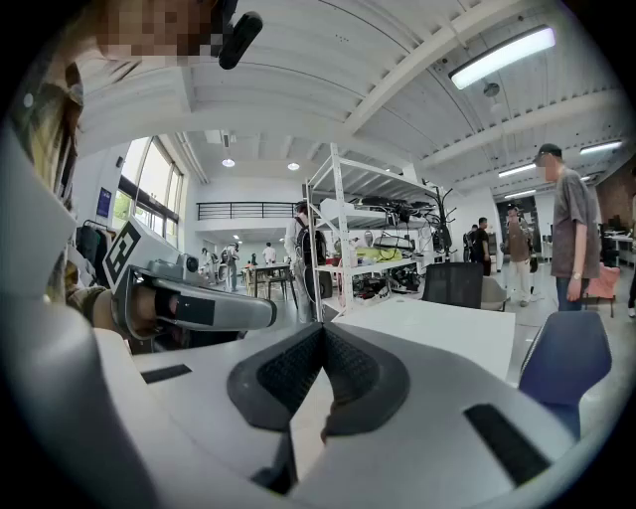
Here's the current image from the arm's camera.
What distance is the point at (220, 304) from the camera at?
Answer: 0.09 metres.
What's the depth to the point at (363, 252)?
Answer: That's 1.34 metres.
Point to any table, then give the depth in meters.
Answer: (448, 334), 0.48 metres
